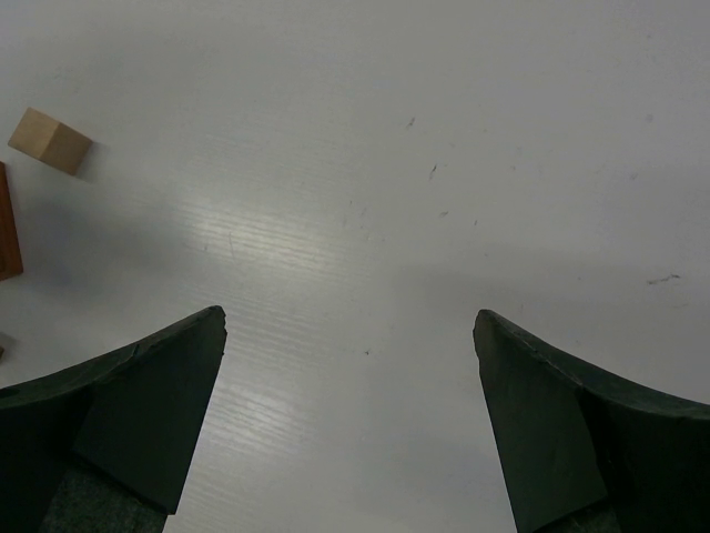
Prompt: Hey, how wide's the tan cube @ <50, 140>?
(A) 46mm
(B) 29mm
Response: B

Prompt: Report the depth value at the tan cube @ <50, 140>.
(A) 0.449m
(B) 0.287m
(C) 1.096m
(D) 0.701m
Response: B

